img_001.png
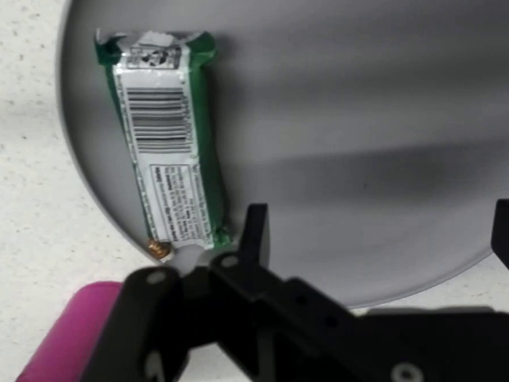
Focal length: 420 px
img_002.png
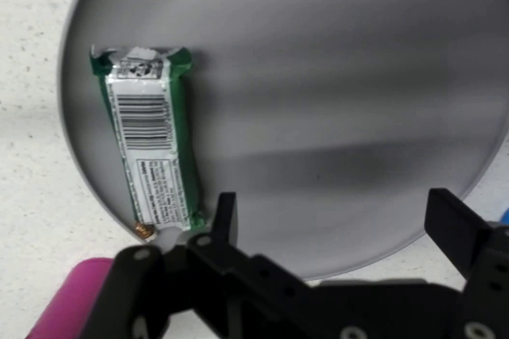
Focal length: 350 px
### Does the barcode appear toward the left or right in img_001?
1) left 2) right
1)

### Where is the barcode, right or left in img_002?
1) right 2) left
2)

